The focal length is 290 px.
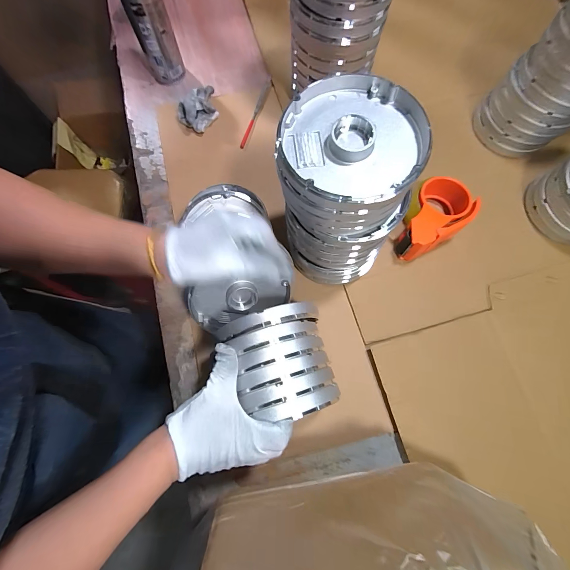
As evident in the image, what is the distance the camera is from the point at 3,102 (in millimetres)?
873

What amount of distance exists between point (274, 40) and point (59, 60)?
74.7cm

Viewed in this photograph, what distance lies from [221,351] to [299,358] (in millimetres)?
83

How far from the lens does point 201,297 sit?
390mm

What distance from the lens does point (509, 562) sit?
20.8 cm

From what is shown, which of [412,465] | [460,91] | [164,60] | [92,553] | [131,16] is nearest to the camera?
[92,553]

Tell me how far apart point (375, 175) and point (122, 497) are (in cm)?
34.5

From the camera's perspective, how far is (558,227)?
0.469m

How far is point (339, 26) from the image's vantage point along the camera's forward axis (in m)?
0.376

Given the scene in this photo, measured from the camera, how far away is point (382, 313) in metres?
0.454

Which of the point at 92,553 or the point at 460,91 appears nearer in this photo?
the point at 92,553

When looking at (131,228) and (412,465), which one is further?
(412,465)

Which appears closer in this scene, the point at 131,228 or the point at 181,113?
the point at 131,228

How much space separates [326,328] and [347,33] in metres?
0.406

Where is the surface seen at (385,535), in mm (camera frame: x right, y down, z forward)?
(82, 203, 235)

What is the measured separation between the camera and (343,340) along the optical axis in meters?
0.445

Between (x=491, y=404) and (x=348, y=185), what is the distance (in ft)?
1.406

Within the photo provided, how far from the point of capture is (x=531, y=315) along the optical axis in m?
0.452

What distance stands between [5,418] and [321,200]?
26.2 cm

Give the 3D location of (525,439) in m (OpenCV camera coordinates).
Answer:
(0.353, 0.227, 0.425)

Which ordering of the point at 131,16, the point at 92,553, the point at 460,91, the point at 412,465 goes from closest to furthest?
1. the point at 92,553
2. the point at 412,465
3. the point at 131,16
4. the point at 460,91

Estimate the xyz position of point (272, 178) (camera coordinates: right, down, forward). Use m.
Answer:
(-0.021, -0.181, 0.492)

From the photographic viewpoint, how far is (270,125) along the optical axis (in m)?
0.528
